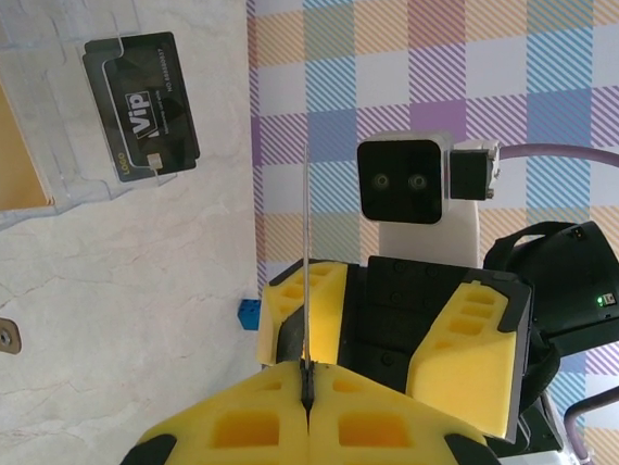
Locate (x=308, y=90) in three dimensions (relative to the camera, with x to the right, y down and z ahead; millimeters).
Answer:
(-1, -249, 745)

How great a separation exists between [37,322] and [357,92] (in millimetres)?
586

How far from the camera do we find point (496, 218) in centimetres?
68.8

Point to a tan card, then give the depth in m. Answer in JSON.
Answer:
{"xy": [8, 127], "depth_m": 0.236}

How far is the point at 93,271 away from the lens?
0.365 m

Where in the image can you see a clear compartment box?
(73, 198)

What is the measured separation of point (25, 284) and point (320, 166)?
52.6 centimetres

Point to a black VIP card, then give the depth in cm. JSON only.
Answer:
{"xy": [143, 104], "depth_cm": 28.3}

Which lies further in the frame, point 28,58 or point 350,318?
point 28,58

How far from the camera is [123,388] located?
0.401 m

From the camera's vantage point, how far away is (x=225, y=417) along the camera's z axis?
6.9 centimetres

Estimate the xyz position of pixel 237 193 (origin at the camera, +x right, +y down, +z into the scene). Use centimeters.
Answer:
(-10.9, -5.8, 64.3)

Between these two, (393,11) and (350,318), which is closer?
(350,318)

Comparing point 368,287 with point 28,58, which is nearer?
point 368,287

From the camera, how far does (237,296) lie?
64.3 centimetres

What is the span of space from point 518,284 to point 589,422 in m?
0.711

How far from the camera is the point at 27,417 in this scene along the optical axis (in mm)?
303

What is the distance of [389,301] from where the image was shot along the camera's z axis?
0.211 meters

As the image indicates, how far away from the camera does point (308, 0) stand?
2.391ft

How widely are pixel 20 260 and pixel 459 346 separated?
30.2 centimetres
